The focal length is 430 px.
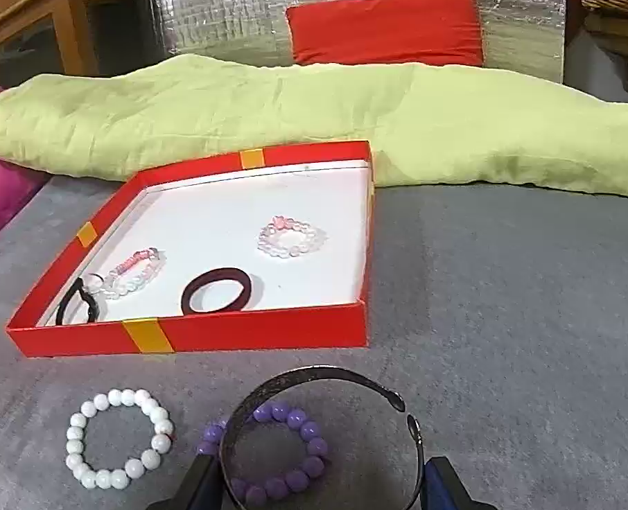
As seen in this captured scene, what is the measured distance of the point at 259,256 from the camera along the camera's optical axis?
1.022ft

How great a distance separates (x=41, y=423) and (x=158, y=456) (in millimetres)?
98

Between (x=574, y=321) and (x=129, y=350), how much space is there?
0.281m

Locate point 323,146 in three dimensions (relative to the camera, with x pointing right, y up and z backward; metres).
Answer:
(0.009, 0.114, -0.434)

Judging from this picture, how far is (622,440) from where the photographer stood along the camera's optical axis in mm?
154

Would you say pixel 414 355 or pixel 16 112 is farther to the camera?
pixel 16 112

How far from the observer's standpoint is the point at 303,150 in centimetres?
43.8

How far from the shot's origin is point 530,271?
27.6 cm

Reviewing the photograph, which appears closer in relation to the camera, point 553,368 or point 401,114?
point 553,368

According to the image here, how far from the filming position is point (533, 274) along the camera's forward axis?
0.900ft

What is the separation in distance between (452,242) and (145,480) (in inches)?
10.37

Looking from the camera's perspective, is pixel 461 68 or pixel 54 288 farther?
pixel 461 68

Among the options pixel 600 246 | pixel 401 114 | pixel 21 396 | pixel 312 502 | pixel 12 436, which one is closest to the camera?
pixel 312 502

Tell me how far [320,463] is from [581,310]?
0.647 feet

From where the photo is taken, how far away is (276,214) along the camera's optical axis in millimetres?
365

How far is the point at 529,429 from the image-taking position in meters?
0.169

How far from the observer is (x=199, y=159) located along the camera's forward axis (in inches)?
17.91

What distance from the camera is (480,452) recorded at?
162 millimetres

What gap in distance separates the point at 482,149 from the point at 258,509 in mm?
373

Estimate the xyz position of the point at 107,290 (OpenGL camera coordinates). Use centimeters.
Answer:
(-16.4, -2.2, -31.0)

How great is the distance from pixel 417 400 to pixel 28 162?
1.858 feet

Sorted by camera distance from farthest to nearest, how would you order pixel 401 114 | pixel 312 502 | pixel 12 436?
pixel 401 114
pixel 12 436
pixel 312 502

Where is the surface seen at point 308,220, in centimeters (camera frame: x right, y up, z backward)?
(-0.4, 2.8, -34.8)
